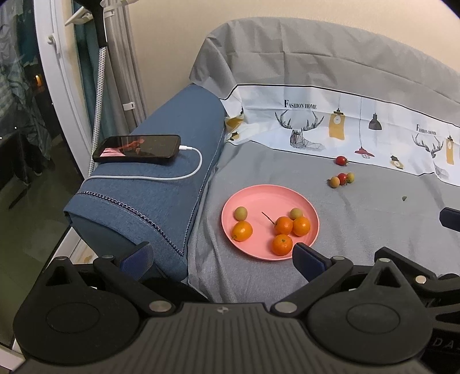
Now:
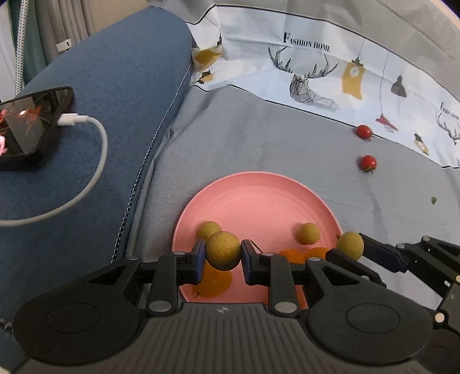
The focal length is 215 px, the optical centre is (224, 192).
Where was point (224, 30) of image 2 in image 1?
[244, 102]
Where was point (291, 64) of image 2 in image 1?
[291, 122]
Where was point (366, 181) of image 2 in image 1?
[341, 190]
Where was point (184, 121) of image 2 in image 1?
[223, 162]
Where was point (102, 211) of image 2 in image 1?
[190, 192]
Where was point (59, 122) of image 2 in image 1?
[179, 148]
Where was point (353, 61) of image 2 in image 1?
[334, 112]
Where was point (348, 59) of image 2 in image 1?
[331, 111]
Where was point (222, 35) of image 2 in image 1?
[243, 106]
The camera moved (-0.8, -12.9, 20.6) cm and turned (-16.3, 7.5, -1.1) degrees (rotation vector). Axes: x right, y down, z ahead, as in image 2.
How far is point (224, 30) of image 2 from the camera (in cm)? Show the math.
In image 1: (244, 102)
Lens distortion: too large to triangulate
Estimated depth ≈ 40.1 cm
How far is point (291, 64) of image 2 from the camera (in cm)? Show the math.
In image 1: (291, 122)
Lens distortion: too large to triangulate
Estimated depth ≈ 44.7 cm
